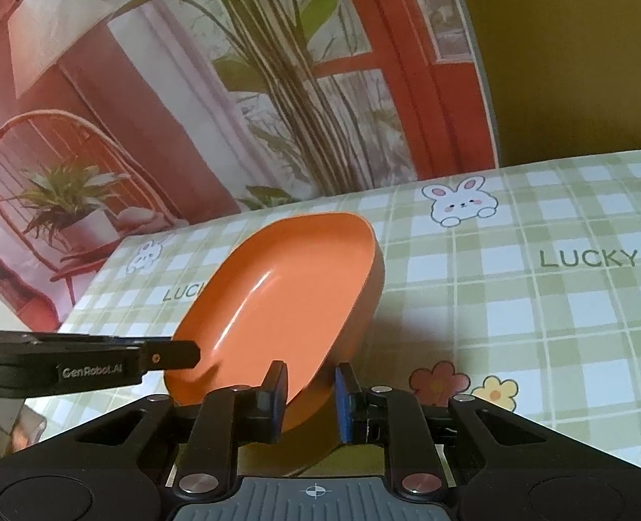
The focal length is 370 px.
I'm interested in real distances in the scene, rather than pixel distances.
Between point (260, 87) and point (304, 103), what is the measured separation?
0.059 m

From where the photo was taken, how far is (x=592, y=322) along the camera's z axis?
0.221 meters

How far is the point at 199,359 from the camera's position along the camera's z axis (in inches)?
8.86

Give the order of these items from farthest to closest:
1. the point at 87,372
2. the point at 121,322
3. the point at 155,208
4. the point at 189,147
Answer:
the point at 155,208 → the point at 189,147 → the point at 121,322 → the point at 87,372

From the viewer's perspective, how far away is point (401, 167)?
0.485 m

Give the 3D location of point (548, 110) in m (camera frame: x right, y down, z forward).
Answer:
(0.274, -0.184, 0.373)

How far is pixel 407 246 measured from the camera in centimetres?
36.0

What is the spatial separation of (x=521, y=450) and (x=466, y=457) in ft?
0.042

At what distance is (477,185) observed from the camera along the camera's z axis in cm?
39.7

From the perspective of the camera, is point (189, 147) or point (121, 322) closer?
point (121, 322)

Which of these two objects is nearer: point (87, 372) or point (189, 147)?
point (87, 372)

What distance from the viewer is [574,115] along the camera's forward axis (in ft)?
1.196

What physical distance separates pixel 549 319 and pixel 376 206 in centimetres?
24.3

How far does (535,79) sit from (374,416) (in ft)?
1.422

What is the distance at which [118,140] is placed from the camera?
514 millimetres

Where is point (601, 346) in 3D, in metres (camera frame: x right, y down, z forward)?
(0.195, 0.056, 0.204)

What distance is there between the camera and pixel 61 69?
0.408 m

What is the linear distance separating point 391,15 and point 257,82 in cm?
18.4

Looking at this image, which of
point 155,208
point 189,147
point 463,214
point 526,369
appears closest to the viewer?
point 526,369

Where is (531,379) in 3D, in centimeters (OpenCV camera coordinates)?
(14.0, 7.6, 21.4)

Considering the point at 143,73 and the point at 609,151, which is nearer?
the point at 609,151

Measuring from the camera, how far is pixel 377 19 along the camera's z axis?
352 millimetres

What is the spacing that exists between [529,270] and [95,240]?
768mm
